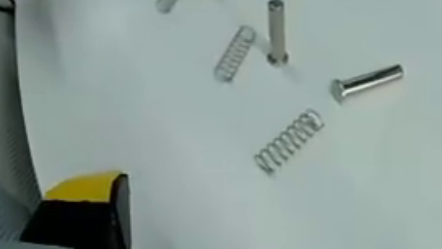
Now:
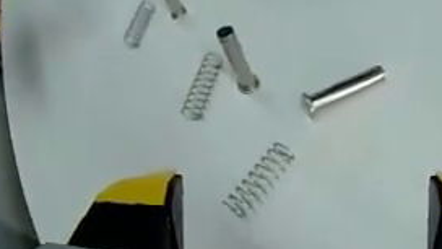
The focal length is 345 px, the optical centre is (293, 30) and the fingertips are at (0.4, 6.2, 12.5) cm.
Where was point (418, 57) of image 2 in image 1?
[430, 66]
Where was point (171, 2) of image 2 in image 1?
out of view
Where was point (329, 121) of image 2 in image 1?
[353, 105]
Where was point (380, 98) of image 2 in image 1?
[397, 93]
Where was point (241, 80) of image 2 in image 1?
[273, 53]
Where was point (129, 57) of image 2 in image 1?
[159, 21]
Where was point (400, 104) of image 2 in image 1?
[414, 102]
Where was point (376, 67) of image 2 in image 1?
[395, 66]
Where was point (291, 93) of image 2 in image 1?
[319, 75]
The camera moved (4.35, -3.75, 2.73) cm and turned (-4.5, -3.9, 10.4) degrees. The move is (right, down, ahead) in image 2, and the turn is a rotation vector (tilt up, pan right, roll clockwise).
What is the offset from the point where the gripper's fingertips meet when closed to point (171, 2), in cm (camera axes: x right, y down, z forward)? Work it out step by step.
Same point in image 1: out of view, so can't triangulate
Depth by eye: about 30.4 cm
Right of the camera: about -11.3 cm
Down from the camera: about -2.5 cm
Offset = (right, down, depth) - fingertips = (-11.3, -2.5, 30.4) - (0.4, 6.2, 12.5) = (-11.7, -8.7, 17.9) cm
Between the fingers? no
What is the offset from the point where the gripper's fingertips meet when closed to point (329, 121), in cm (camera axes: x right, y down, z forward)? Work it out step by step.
Same point in image 1: (353, 105)
Lens distortion: small
Without the rotation = (353, 105) rotated by (4.5, 3.9, -10.4) degrees = (387, 64)
Disparity in x = 387 - 329 = 58 px
Pixels from centre = 387 - 293 = 94 px
Depth = (focal length * move right - pixels from centre * move ahead) / disparity = (345 * 4.35 - 94 * 2.73) / 58 = (1500.75 - 256.62) / 58 = 1244.13 / 58 = 21.5 cm
Right of the camera: about 2.3 cm
Down from the camera: about 5.8 cm
Offset = (right, down, depth) - fingertips = (2.3, 5.8, 21.5) - (0.4, 6.2, 12.5) = (1.9, -0.4, 9.0) cm
Between the fingers? no
